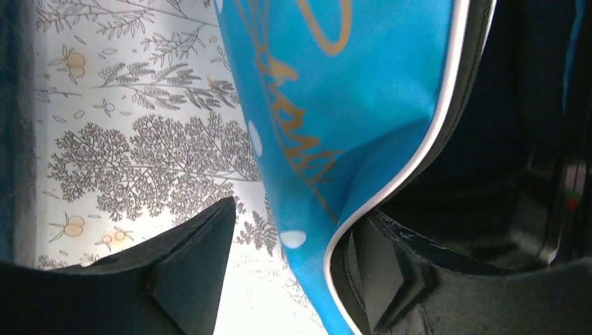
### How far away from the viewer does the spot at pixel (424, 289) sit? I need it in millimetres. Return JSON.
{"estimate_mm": 67}

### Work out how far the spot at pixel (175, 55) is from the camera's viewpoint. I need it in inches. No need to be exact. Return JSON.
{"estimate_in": 9}

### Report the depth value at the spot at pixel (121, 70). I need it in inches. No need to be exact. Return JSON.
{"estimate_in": 9}

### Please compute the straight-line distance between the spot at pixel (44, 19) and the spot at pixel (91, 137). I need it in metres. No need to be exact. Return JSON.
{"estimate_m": 0.08}

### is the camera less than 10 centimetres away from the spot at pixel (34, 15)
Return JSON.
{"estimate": false}

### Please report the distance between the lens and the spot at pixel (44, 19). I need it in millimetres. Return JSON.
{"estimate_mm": 198}

